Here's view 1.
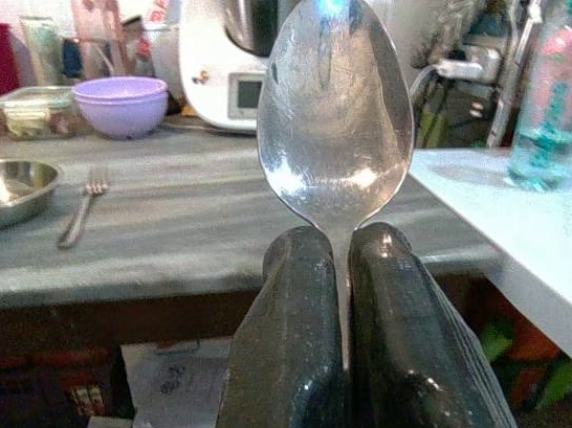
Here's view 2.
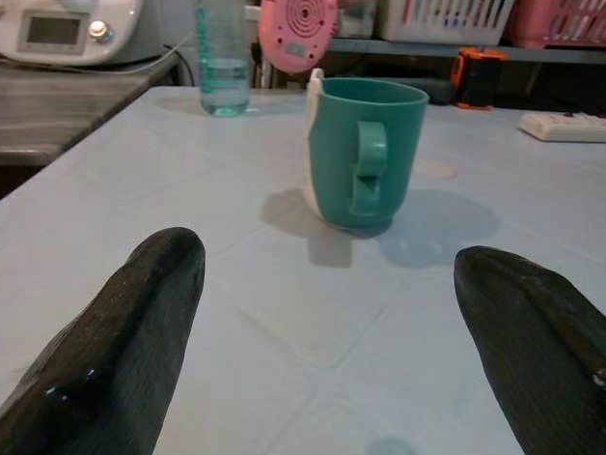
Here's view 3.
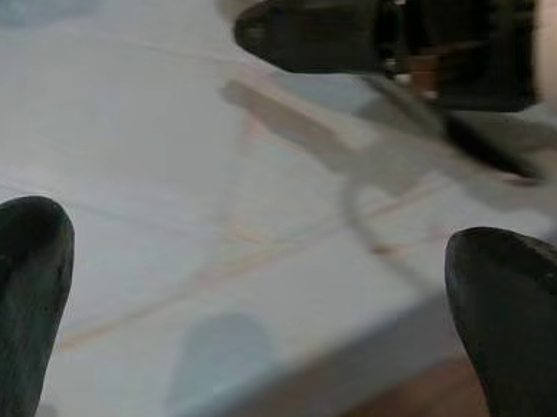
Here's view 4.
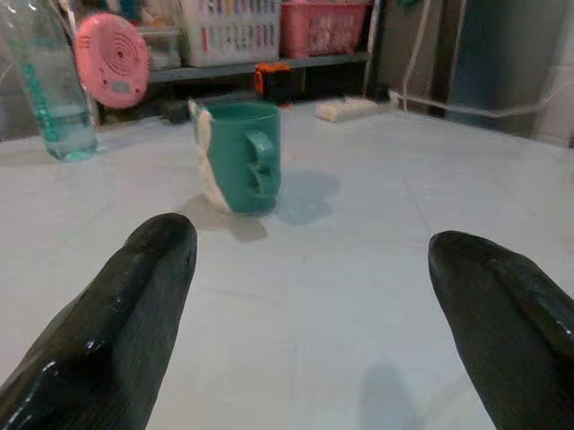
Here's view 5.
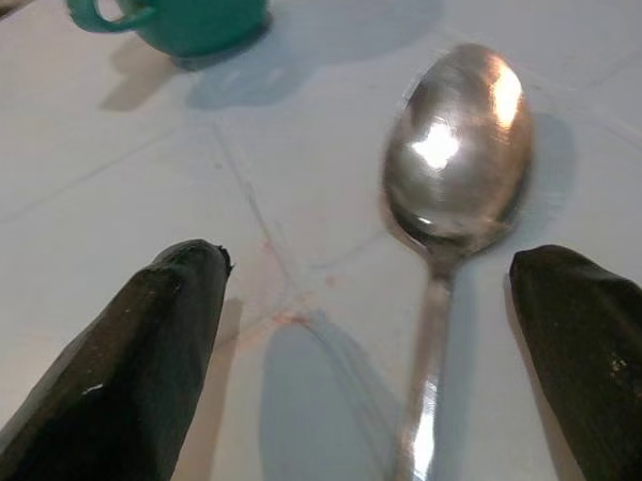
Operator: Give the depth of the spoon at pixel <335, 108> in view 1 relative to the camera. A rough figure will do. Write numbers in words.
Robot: twelve centimetres
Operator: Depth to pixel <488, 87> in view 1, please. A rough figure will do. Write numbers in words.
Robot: seventy-seven centimetres
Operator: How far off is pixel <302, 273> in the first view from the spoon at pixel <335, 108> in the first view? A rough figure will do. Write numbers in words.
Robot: six centimetres
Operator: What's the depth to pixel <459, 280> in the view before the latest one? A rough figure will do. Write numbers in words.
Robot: eight centimetres
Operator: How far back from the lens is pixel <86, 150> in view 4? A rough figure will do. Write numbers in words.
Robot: fifty-one centimetres
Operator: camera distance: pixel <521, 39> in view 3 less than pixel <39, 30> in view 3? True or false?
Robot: true
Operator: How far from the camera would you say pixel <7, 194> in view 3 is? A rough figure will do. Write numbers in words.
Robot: seventeen centimetres
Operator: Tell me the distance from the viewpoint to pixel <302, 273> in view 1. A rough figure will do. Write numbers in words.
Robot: eight centimetres
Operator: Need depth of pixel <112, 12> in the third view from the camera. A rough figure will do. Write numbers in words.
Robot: twenty-nine centimetres
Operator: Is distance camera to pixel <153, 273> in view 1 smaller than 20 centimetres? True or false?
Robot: false
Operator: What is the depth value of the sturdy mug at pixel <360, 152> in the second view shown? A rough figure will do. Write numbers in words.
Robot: twenty-two centimetres
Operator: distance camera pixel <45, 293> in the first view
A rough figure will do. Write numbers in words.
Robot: thirty-three centimetres
